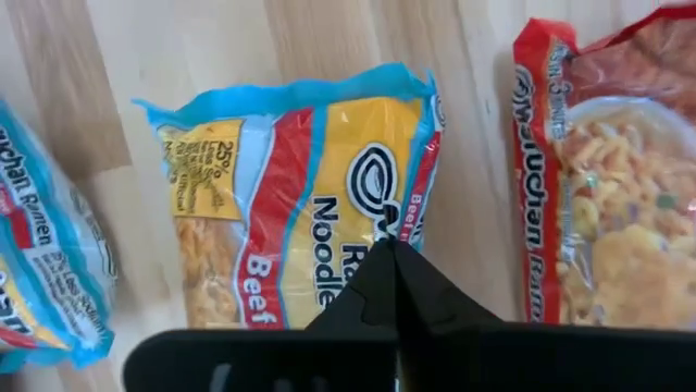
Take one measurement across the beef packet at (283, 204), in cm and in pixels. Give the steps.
Physical span ≈ 9.1 cm
Edges: (175, 219), (431, 184)
Span in pixels = sqrt((431 - 175)^2 + (219 - 184)^2) = 258 px
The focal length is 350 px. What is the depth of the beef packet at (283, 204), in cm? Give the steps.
Depth = focal length * physical span / span in pixels = 350 * 9.1 / 258 = 12.3 cm
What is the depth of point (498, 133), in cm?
13.8
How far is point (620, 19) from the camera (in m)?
0.12
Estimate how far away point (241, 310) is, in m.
0.12
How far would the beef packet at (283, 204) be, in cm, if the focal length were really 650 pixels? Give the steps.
Depth = focal length * physical span / span in pixels = 650 * 9.1 / 258 = 22.9 cm
